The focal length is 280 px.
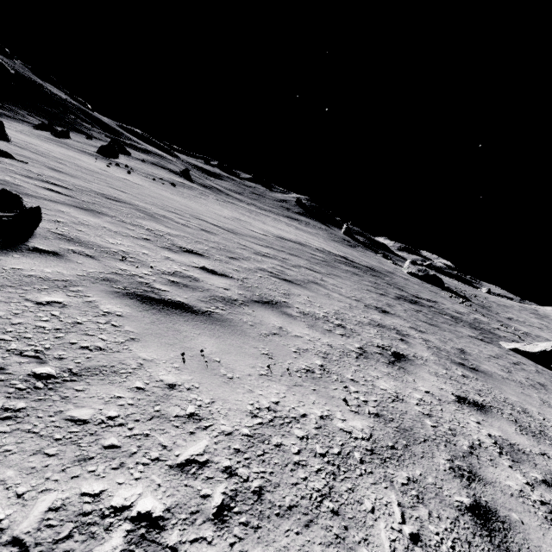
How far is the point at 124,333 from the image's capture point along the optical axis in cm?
202

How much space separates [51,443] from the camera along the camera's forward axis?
1089 millimetres

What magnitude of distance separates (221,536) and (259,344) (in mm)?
1745

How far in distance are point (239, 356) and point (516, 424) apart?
3697 millimetres

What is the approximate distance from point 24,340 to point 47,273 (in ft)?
3.51

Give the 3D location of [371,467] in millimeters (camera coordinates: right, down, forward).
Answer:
(577, 1162, 1672)

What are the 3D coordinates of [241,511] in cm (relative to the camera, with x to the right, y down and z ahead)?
(-14, 96, 112)

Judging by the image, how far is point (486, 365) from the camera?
660 centimetres

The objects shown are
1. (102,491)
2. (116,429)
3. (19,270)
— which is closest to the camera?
(102,491)

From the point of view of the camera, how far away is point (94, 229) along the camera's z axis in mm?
4250

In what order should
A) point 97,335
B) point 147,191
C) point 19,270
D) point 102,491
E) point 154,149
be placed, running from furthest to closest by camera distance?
point 154,149, point 147,191, point 19,270, point 97,335, point 102,491

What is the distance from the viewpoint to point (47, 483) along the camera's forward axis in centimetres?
96

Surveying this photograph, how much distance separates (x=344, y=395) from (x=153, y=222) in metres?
6.33

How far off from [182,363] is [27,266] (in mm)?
1702

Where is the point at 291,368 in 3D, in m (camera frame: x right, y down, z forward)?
(0.15, 0.85, 2.52)

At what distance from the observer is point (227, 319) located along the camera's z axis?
301 centimetres

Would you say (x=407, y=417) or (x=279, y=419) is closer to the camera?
(x=279, y=419)

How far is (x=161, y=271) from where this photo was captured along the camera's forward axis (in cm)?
366

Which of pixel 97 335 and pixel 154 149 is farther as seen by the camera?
pixel 154 149

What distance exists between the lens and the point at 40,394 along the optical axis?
128 cm

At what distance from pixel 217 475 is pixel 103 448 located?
50cm

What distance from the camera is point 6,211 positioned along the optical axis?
3.15 m
